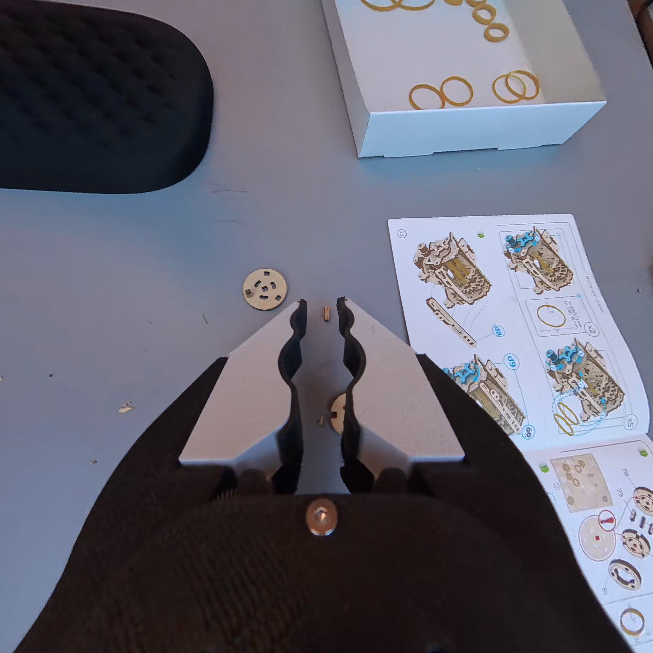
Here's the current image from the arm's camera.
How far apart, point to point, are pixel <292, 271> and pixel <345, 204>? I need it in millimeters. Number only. 61
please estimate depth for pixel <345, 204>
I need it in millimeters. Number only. 186
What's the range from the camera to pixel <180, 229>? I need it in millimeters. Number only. 170
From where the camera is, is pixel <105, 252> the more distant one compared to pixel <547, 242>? no
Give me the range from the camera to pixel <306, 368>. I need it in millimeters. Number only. 159
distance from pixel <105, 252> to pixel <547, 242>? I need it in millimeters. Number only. 290
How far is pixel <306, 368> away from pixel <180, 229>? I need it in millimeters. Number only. 117
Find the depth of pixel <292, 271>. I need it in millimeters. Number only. 172
